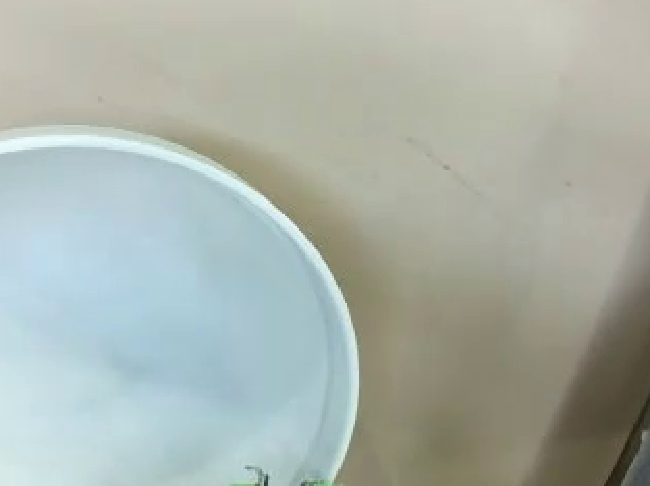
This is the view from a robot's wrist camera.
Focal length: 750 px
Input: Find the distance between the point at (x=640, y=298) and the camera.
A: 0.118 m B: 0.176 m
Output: B: 0.176 m
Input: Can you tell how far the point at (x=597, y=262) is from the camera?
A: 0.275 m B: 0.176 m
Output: B: 0.176 m
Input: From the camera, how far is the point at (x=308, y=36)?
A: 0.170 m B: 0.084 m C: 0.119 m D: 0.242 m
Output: A: 0.170 m
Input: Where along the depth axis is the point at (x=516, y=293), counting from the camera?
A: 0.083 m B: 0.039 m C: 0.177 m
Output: C: 0.177 m
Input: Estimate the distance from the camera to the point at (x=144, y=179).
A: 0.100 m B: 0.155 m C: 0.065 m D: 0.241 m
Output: B: 0.155 m
